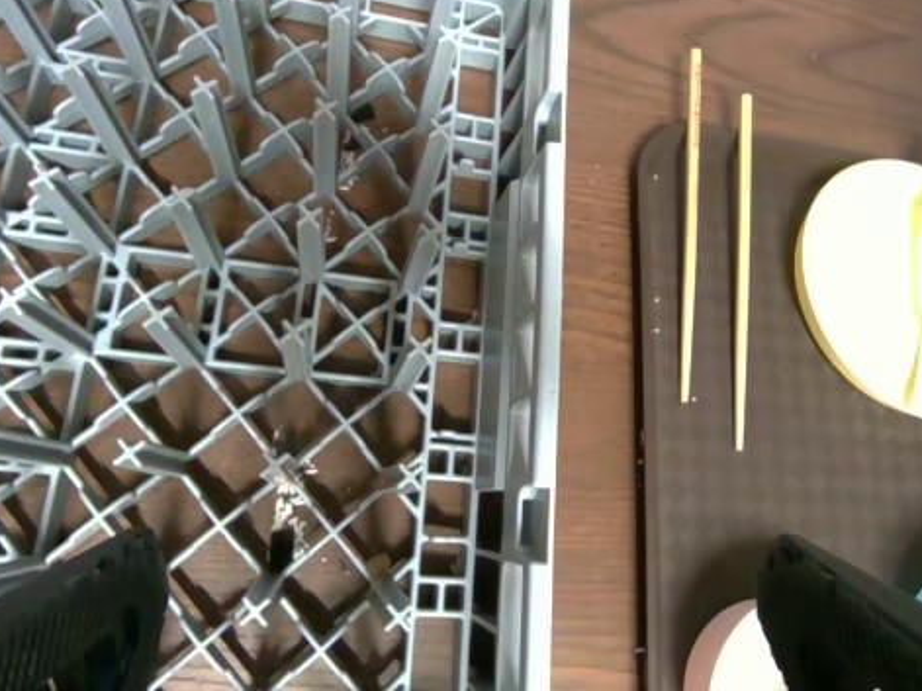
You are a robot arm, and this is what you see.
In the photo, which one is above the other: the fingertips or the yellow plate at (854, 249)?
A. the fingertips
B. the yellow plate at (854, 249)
B. the yellow plate at (854, 249)
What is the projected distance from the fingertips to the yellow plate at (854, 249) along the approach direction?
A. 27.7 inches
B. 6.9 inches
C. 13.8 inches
C. 13.8 inches
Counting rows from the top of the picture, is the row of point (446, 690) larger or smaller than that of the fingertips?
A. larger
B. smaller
A. larger
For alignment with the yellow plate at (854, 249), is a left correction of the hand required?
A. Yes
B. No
B. No
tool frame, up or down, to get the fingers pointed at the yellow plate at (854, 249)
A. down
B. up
A. down
